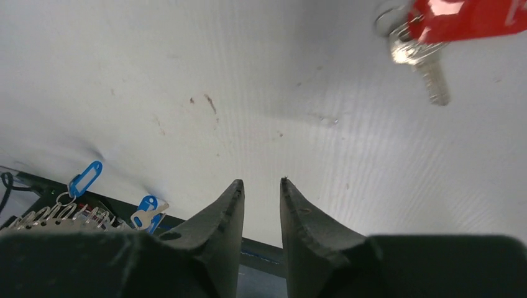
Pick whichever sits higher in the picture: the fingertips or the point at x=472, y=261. The fingertips.
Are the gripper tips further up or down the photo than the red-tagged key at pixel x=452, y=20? Down.
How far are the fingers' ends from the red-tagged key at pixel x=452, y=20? About 11.4cm.
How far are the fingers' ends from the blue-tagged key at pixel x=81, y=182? About 27.5cm.
